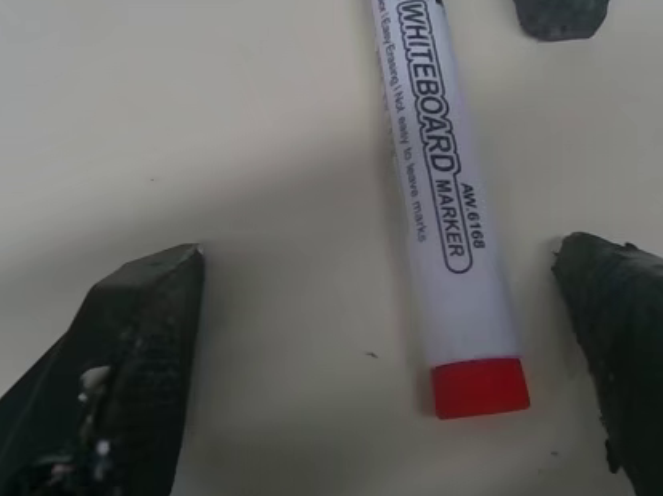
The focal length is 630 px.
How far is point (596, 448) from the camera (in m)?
0.095
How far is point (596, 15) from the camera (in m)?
0.119
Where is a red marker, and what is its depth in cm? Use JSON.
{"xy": [470, 340], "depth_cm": 9.3}
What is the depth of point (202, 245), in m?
0.108
